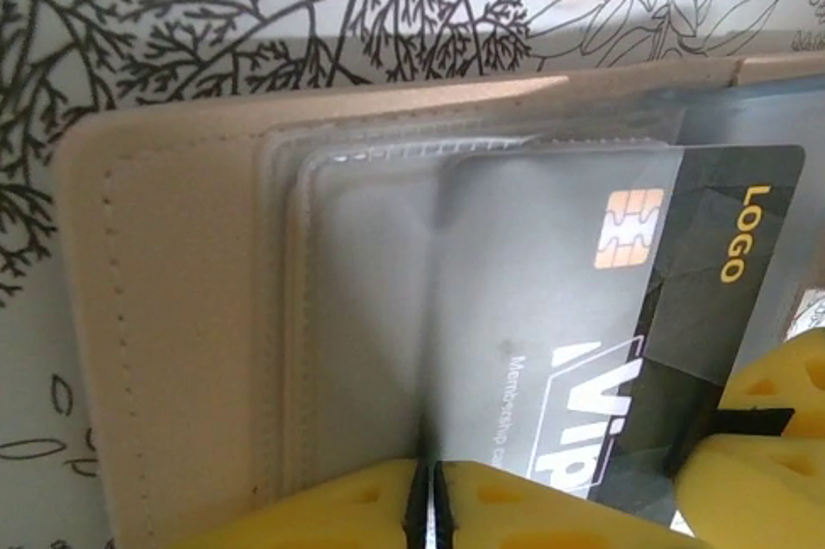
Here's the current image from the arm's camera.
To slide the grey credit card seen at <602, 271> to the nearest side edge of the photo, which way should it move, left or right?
Right.
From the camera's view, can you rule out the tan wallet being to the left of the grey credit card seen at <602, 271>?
No.
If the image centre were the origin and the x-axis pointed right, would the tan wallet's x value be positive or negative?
Negative.
